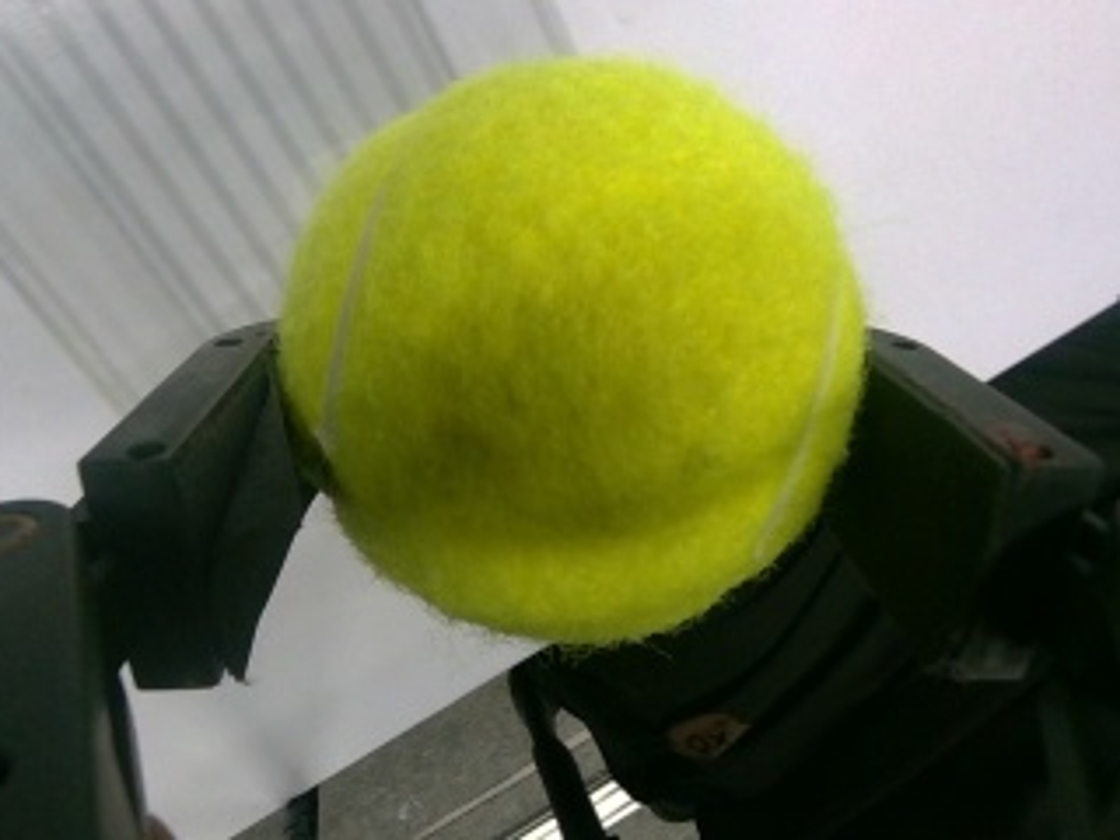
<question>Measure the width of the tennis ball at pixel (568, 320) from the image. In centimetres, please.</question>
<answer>About 6.8 cm.</answer>
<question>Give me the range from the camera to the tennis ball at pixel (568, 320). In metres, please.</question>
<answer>About 0.081 m.</answer>
